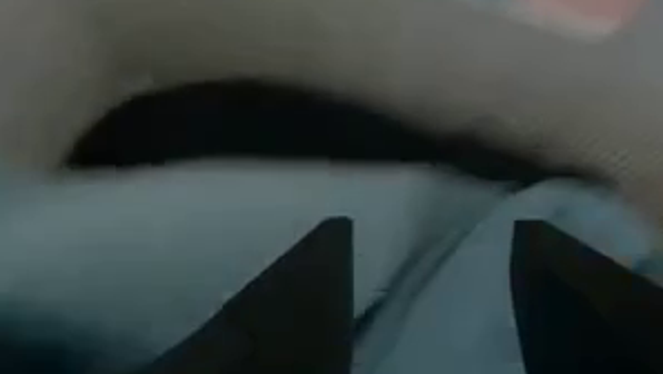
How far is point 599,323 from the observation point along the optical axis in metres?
0.074

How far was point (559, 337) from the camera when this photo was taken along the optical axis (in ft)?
0.281

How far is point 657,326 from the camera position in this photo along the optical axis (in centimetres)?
7.1

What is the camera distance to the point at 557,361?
8.7 centimetres

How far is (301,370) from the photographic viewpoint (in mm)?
67

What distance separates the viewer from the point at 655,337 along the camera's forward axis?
6.9 cm

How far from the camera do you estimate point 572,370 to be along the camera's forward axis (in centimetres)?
8.2
